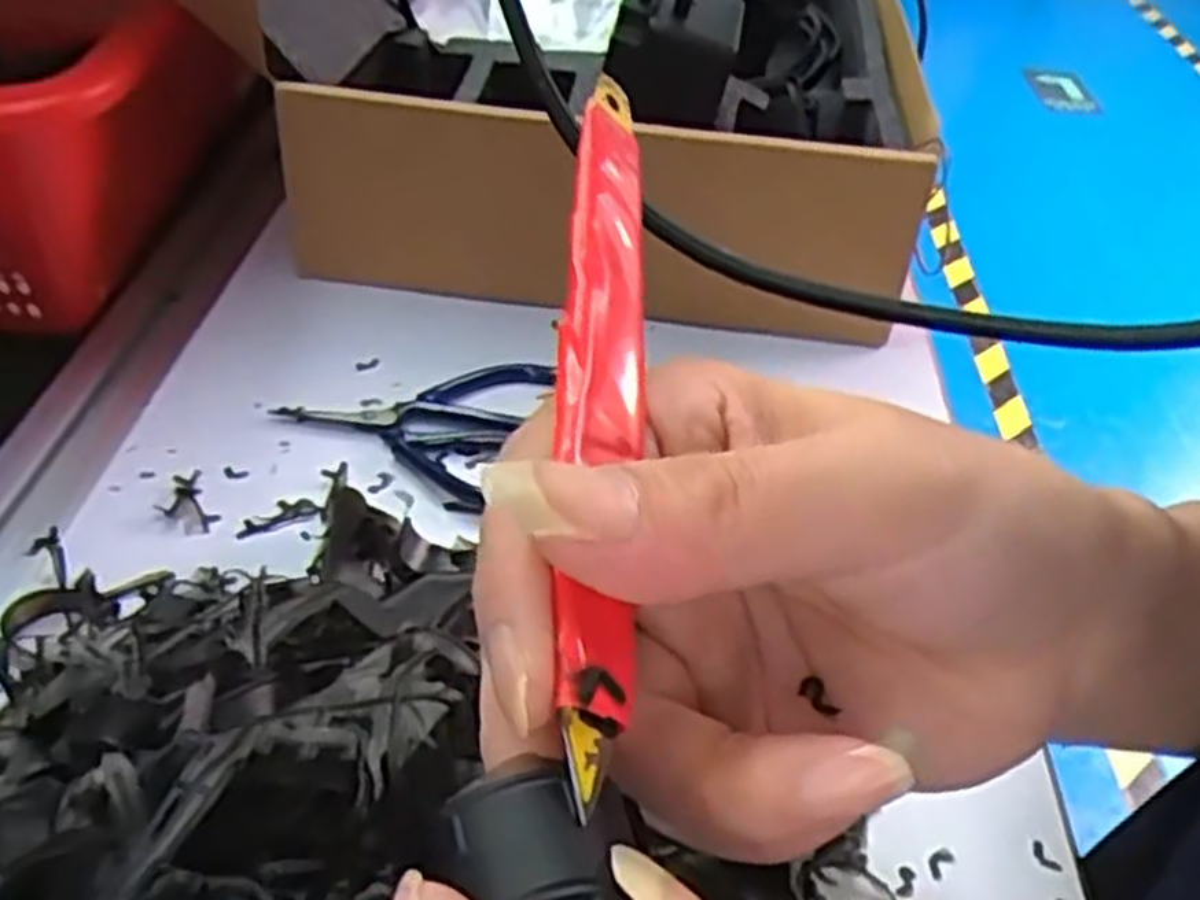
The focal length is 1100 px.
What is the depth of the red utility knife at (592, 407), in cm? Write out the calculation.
Edges: (616, 85), (582, 824)
Physical size across the line of sight ≈ 10.9 cm
Size in the image = √((616 - 582)² + (824 - 85)²) = 740 px
Depth = focal length · physical size / size in the image = 1100 · 10.9 / 740 = 16.2 cm
